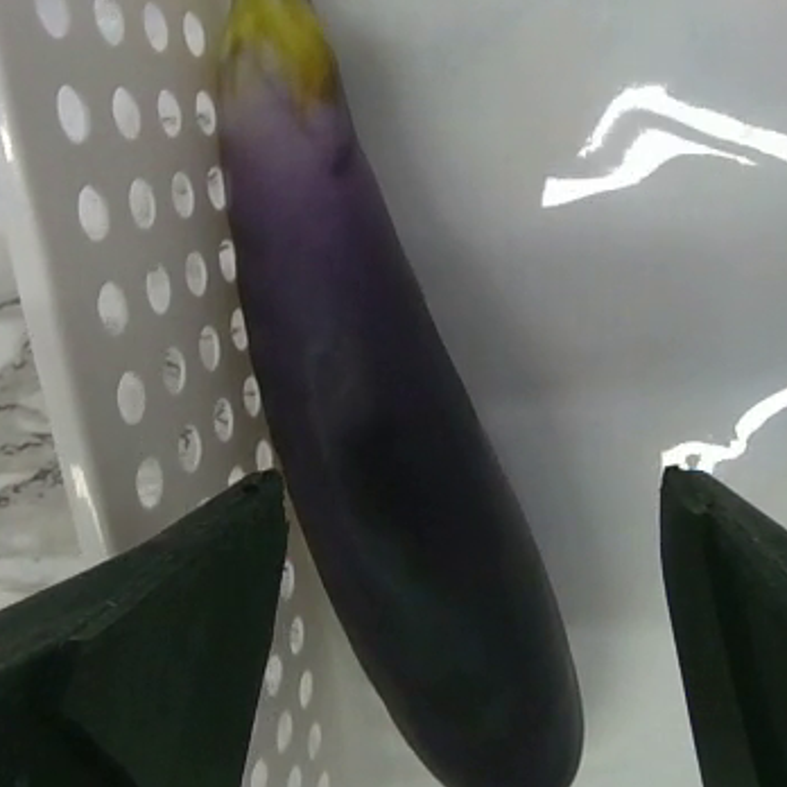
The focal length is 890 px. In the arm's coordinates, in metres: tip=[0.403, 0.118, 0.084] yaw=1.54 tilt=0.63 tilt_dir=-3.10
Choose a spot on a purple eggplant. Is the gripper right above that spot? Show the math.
Purple eggplant: at (410, 519)
Where the gripper would land: (493, 428)
Offset right in the image ≈ -0.016 m
Offset up in the image ≈ -0.014 m
Image right, in the arm's axes = (cos(yaw), sin(yaw)) = (cos(1.54), sin(1.54)) = (0.031, 1.000)
Image up, in the arm's axes = (-sin(yaw), cos(yaw)) = (-1.000, 0.031)
Move = offset right × image right + offset up × image up = -0.016 × (0.031, 1.000) + (-0.014) × (-1.000, 0.031) = (0.014, -0.016) m
Target = tip + move = (0.403, 0.118) + (0.014, -0.016) = (0.417, 0.102) m
Length of the move = √(0.014² + (-0.016)²) = 0.021 m
Lined up (within 0.02 m)? 0.021 ≥ 0.02, so no
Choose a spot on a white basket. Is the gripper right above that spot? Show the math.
White basket: at (779, 143)
Where the gripper would land: (493, 428)
Offset right in the image ≈ 0.061 m
Offset up in the image ≈ 0.057 m
Image right, in the arm's axes = (cos(yaw), sin(yaw)) = (cos(1.54), sin(1.54)) = (0.031, 1.000)
Image up, in the arm's axes = (-sin(yaw), cos(yaw)) = (-1.000, 0.031)
Move = offset right × image right + offset up × image up = 0.061 × (0.031, 1.000) + 0.057 × (-1.000, 0.031) = (-0.055, 0.063) m
Target = tip + move = (0.403, 0.118) + (-0.055, 0.063) = (0.348, 0.181) m
Length of the move = √((-0.055)² + 0.063²) = 0.084 m
Lined up (within 0.02 m)? 0.084 ≥ 0.02, so no
